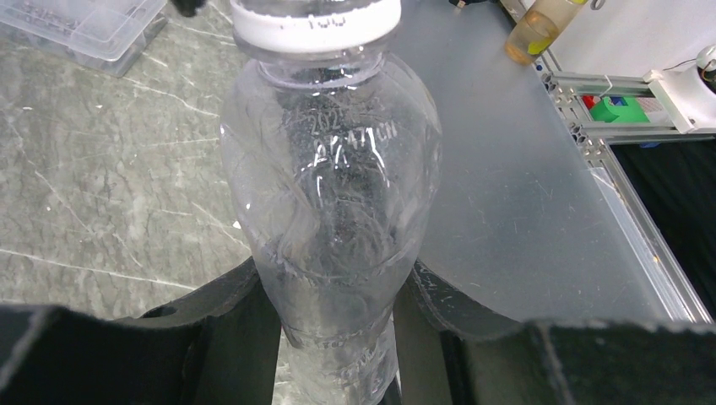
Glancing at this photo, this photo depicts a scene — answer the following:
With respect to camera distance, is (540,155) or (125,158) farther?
(540,155)

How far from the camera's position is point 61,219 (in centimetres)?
35.9

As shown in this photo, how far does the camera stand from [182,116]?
0.45 meters

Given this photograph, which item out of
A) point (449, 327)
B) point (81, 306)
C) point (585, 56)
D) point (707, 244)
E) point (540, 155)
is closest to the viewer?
point (449, 327)

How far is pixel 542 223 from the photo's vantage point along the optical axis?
0.54m

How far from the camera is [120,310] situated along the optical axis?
33.9cm

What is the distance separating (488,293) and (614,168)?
39.6cm

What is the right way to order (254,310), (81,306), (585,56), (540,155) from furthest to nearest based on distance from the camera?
(585,56) > (540,155) > (81,306) > (254,310)

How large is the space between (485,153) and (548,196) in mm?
118

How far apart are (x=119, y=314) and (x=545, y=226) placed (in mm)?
543

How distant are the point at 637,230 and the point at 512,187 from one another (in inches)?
9.52

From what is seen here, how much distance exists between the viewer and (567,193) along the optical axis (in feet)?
1.90

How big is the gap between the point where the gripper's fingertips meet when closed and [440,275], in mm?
326

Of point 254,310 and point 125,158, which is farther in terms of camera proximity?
point 125,158

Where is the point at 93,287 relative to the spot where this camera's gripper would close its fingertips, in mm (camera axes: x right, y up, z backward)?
(-244, -61, -192)

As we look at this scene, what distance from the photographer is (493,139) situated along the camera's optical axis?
0.58 meters

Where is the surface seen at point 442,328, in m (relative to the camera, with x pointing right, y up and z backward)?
(0.016, -0.023, -0.067)

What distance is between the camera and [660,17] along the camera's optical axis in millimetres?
1230

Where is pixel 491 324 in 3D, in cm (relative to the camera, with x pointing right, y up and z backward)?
(2.6, -2.3, -7.0)

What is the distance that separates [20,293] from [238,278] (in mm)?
356

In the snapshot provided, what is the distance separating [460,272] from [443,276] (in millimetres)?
26

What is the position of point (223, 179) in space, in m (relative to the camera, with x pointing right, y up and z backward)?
(-0.156, 0.030, -0.426)

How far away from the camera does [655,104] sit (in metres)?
0.78

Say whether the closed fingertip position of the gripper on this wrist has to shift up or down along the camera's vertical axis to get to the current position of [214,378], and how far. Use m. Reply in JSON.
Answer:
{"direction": "down", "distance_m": 0.017}

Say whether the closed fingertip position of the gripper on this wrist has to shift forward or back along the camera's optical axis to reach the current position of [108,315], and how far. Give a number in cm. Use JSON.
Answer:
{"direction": "forward", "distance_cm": 18.6}

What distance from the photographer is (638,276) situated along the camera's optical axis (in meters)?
0.55

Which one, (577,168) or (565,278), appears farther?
(577,168)
